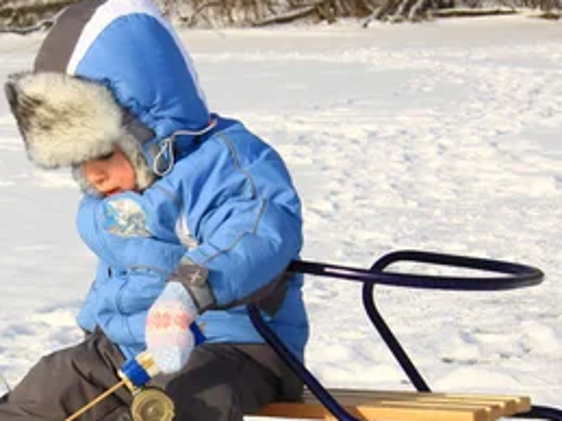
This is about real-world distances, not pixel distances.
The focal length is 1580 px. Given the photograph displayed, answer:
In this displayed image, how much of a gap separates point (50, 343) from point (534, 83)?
9.93m

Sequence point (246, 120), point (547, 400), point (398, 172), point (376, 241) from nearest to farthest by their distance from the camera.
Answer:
point (547, 400)
point (376, 241)
point (398, 172)
point (246, 120)

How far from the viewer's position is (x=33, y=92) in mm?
3347

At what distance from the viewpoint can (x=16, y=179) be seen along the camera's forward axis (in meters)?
10.0

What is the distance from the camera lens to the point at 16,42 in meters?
25.1

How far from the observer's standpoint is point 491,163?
10.2 metres

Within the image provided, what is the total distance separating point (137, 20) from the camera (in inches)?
133

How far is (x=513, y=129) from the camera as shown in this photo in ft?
38.6

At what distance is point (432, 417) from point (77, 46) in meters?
1.08

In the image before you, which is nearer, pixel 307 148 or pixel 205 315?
pixel 205 315

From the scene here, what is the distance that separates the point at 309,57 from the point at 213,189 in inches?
624

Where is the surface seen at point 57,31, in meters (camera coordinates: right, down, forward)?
(-0.48, -0.39, 3.42)

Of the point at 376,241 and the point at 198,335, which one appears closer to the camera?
the point at 198,335

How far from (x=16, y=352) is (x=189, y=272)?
8.28ft

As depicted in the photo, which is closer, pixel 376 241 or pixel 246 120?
pixel 376 241

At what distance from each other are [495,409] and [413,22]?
851 inches

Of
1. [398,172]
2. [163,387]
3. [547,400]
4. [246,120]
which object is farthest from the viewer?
[246,120]

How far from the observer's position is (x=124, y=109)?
3312mm

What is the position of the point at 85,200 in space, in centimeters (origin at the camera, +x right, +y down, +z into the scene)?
(-43, -2, 350)

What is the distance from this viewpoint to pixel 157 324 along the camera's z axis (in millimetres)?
3003

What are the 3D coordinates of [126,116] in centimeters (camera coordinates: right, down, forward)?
(-32, -20, 331)

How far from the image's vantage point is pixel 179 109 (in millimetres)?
3328

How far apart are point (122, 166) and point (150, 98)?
160mm
